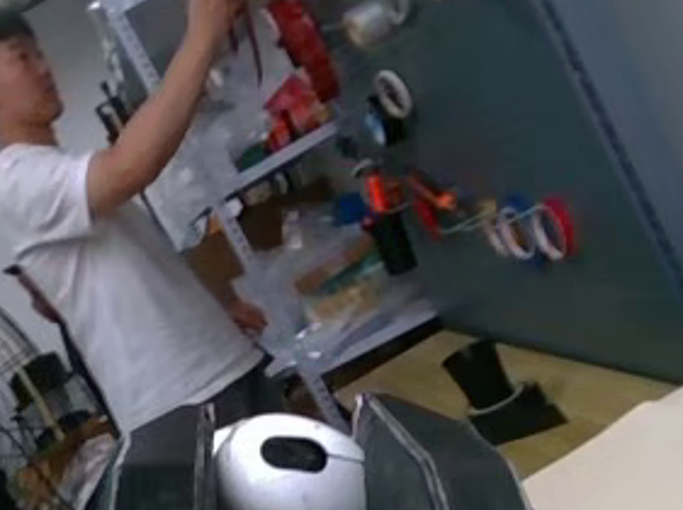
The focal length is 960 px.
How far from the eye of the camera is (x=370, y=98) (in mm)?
1408

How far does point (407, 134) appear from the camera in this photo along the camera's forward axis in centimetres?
138.6

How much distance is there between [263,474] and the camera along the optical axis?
9.4 cm

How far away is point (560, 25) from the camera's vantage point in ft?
3.144

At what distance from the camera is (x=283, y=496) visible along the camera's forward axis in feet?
0.305

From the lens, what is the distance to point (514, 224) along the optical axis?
1.242 metres

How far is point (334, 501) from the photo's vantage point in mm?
94

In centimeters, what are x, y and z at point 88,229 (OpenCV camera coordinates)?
(-40.1, -4.0, 149.1)

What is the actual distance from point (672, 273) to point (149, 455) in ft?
3.302

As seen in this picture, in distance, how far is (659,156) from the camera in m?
1.003

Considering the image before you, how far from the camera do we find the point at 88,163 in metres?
1.471

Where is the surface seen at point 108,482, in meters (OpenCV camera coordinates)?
(-0.019, 0.019, 0.075)

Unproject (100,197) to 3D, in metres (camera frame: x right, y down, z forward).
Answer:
(-0.375, -0.088, 1.469)
